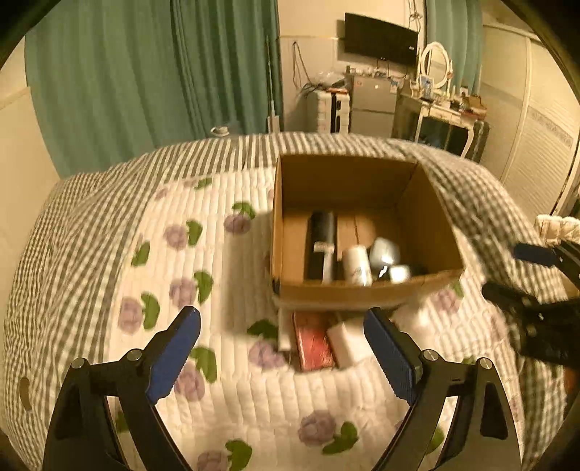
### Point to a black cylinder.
x=321, y=238

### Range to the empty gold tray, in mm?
No empty gold tray visible

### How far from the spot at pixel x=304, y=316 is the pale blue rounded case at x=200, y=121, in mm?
Not in the image

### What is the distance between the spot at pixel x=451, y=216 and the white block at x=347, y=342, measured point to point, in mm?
About 326 millimeters

